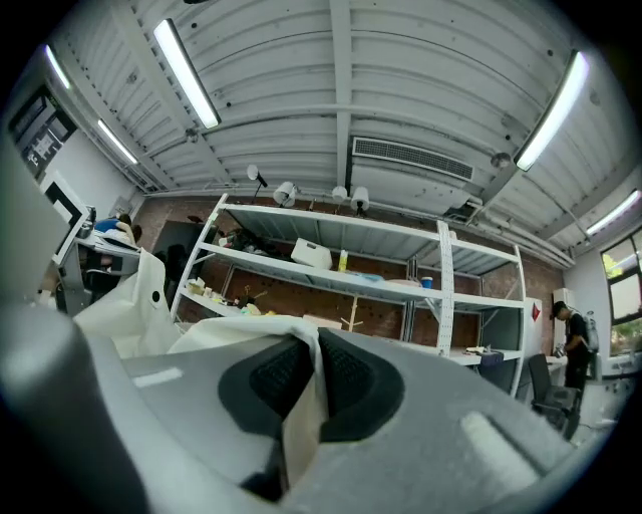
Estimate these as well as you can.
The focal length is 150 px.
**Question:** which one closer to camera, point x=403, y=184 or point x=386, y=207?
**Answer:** point x=403, y=184

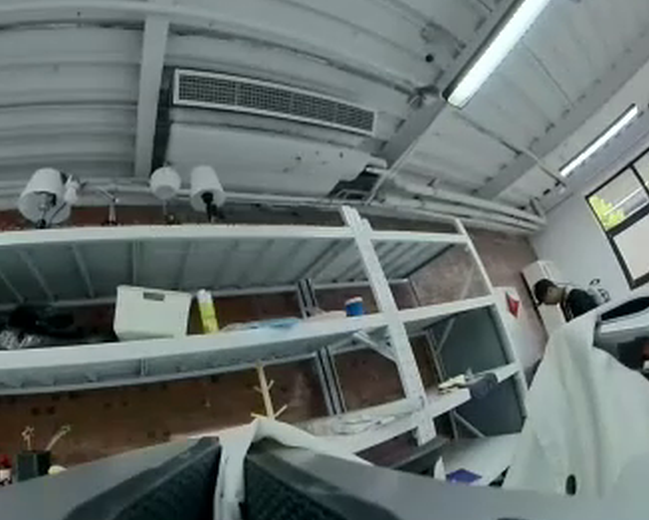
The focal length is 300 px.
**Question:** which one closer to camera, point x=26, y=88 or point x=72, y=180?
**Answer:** point x=72, y=180

